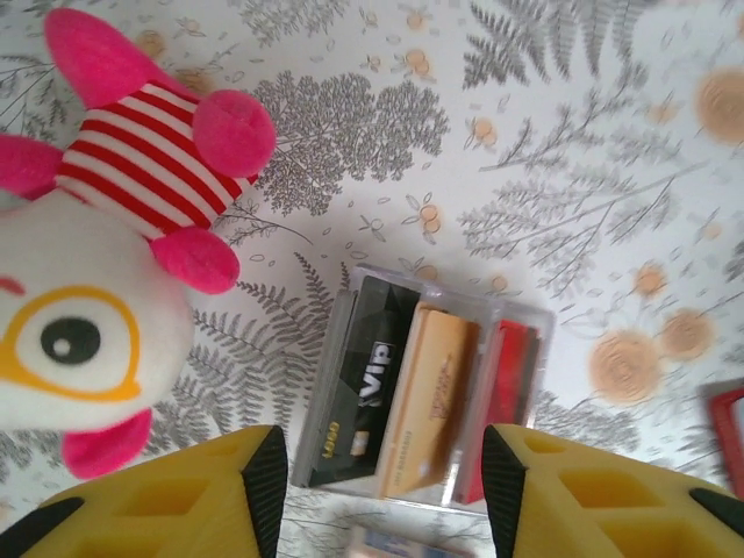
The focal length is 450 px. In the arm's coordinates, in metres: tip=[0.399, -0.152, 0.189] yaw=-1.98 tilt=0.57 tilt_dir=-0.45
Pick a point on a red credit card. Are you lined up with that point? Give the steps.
Red credit card: at (727, 406)
Where the gripper would land: (377, 384)
Error right in the image ≈ 0.198 m
Error up in the image ≈ -0.022 m
Image right, in the arm's axes = (cos(yaw), sin(yaw)) = (cos(-1.98), sin(-1.98)) = (-0.398, -0.917)
Image up, in the arm's axes = (-sin(yaw), cos(yaw)) = (0.917, -0.398)
Move = error right · image right + error up · image up = 0.198 · (-0.398, -0.917) + (-0.022) · (0.917, -0.398) = (-0.099, -0.173) m
New position = tip + move = (0.399, -0.152) + (-0.099, -0.173) = (0.300, -0.325) m
Distance to move = √((-0.099)² + (-0.173)²) = 0.199 m
Lined up (within 0.02 m)? 0.199 ≥ 0.02, so no
